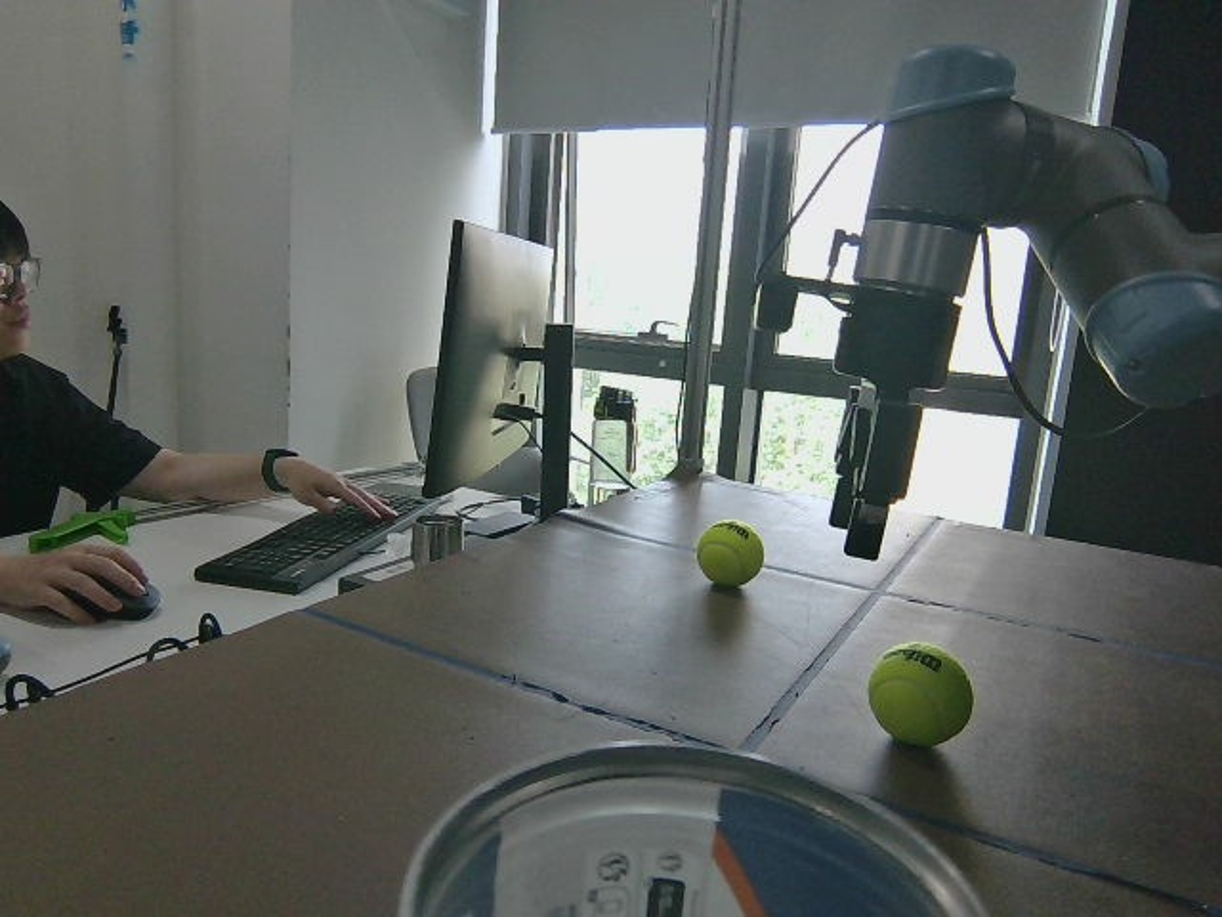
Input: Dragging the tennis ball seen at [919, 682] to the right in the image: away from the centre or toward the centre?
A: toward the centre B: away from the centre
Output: B
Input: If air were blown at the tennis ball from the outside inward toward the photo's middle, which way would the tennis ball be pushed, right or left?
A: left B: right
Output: A
